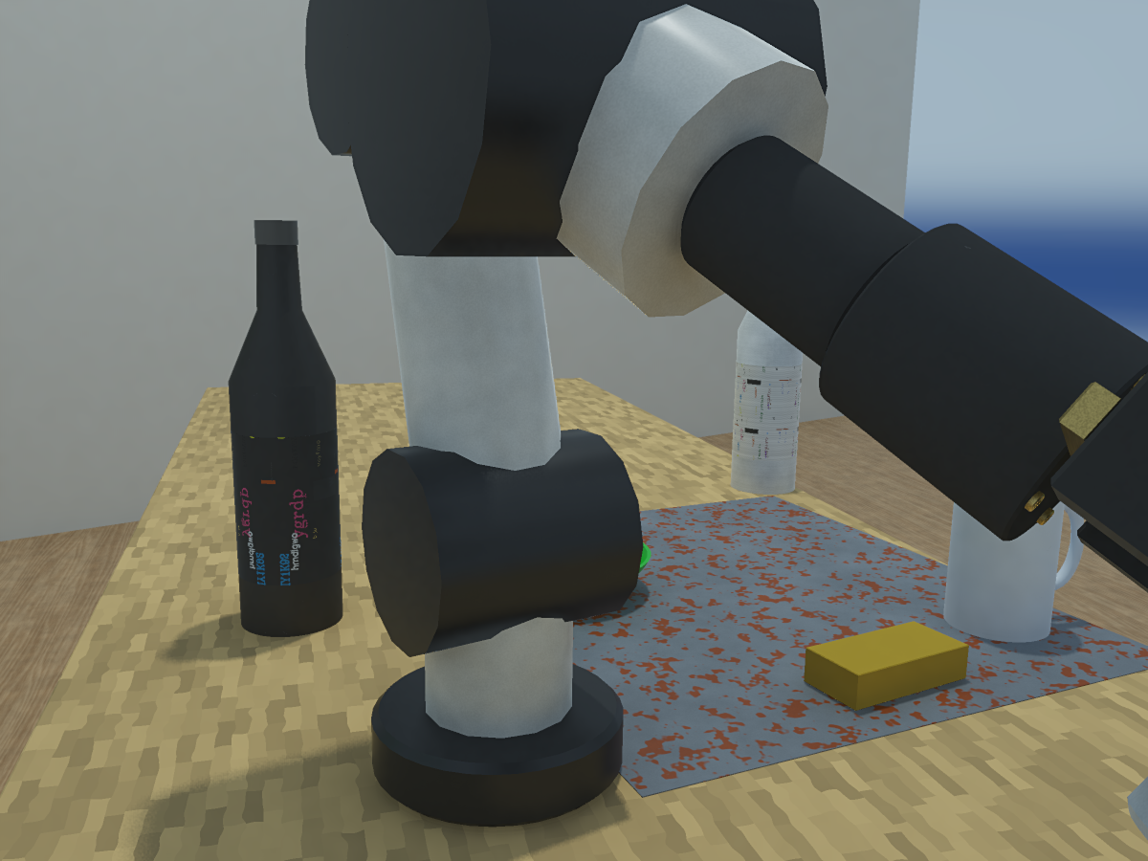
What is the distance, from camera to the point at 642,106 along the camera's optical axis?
0.852ft

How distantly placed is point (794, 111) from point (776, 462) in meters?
0.896

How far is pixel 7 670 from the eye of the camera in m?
2.325

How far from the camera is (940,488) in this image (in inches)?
9.50

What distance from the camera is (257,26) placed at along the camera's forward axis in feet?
11.435

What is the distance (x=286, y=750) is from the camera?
1.885ft

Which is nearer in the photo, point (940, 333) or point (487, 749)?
point (940, 333)

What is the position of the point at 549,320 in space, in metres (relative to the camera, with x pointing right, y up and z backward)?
(-0.109, 0.488, -4.438)

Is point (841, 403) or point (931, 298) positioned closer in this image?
point (931, 298)

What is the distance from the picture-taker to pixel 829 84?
5.269m

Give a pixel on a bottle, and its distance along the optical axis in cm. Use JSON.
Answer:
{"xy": [765, 410], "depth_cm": 114.1}

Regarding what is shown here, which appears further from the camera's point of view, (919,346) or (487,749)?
(487,749)

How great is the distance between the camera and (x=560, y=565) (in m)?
0.502

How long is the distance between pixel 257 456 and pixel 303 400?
5.2cm

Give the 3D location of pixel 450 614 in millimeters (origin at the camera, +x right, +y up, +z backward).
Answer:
(-59, -88, -477)

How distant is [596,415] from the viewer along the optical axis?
1645 mm

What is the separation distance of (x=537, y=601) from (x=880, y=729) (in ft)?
0.822

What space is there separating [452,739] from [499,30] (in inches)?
14.87
